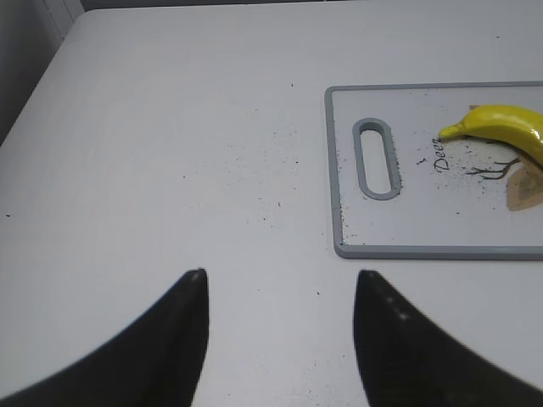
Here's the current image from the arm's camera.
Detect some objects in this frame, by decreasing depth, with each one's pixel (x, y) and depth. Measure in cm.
yellow banana: [522, 128], 40.7 cm
white cutting board: [440, 210], 38.5 cm

